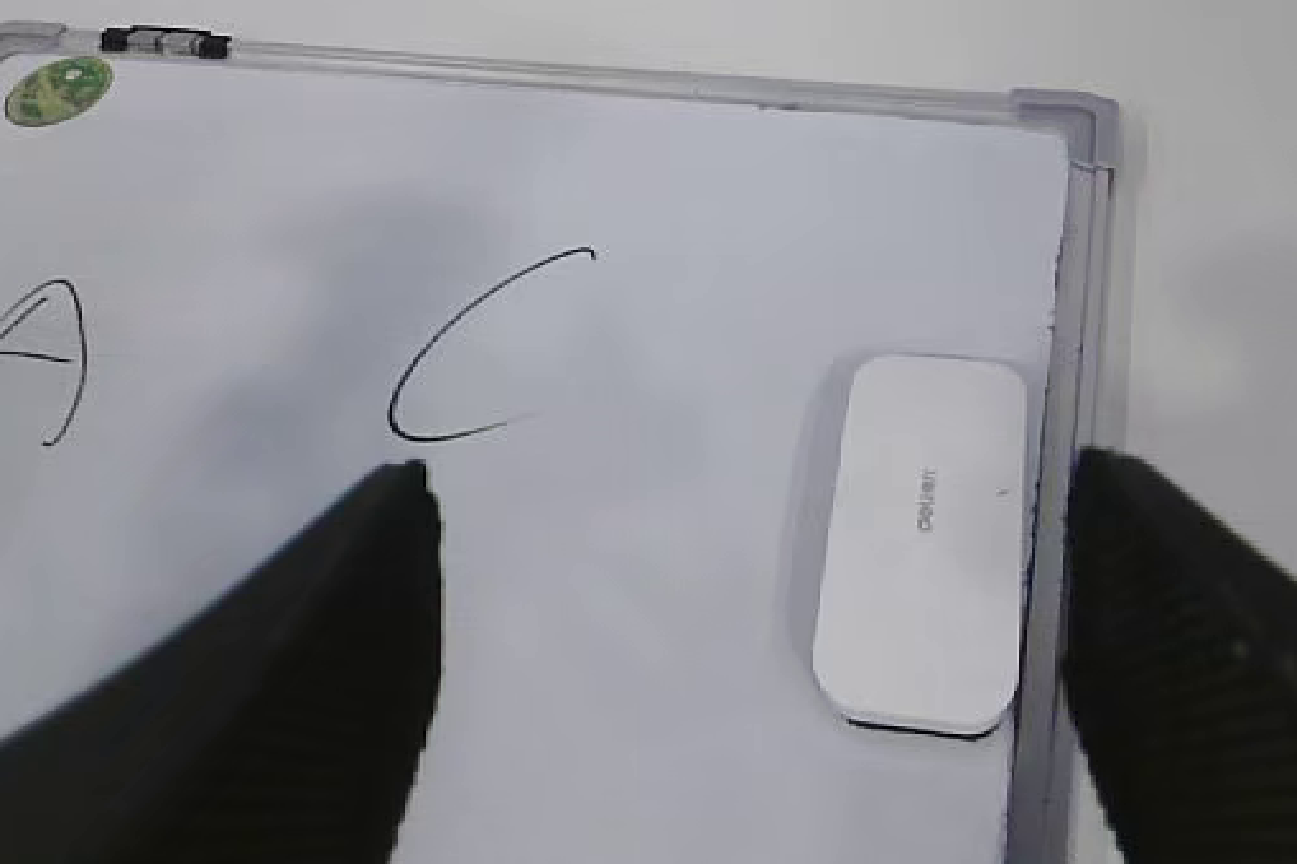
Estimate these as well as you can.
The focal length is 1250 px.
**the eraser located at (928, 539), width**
about 6.5 centimetres

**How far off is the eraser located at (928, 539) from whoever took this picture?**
about 41.4 centimetres

